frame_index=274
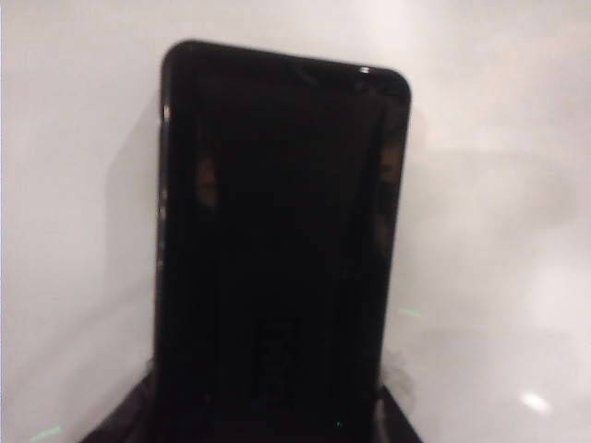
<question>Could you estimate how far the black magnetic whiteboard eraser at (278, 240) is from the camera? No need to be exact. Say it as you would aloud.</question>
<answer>Nine centimetres</answer>
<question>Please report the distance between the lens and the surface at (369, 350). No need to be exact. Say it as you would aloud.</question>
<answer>Ten centimetres</answer>
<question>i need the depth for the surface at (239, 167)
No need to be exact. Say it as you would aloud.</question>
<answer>Nine centimetres</answer>
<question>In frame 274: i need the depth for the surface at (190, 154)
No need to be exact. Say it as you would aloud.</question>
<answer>Nine centimetres</answer>
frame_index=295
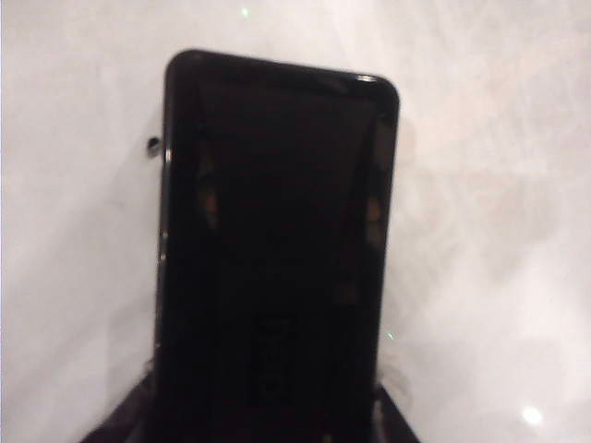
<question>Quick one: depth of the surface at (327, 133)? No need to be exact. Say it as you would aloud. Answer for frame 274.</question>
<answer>Nine centimetres</answer>
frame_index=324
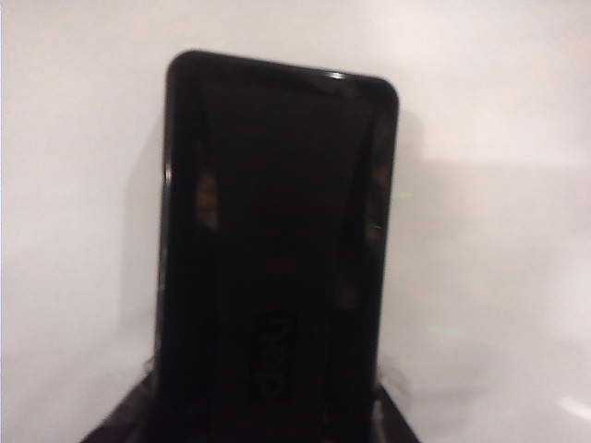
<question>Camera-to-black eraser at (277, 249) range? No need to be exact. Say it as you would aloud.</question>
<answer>Nine centimetres</answer>
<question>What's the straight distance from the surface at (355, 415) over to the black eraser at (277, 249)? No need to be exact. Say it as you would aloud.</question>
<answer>Four centimetres</answer>
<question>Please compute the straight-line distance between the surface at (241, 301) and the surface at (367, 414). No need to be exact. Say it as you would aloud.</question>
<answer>Four centimetres</answer>
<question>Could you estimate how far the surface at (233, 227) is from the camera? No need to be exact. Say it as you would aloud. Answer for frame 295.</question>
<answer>Nine centimetres</answer>
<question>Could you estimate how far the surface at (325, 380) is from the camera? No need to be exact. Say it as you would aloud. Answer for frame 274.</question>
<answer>Ten centimetres</answer>
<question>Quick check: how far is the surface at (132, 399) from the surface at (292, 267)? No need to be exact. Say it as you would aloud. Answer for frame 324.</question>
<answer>Four centimetres</answer>
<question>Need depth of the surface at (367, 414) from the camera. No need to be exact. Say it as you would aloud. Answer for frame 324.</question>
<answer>Nine centimetres</answer>
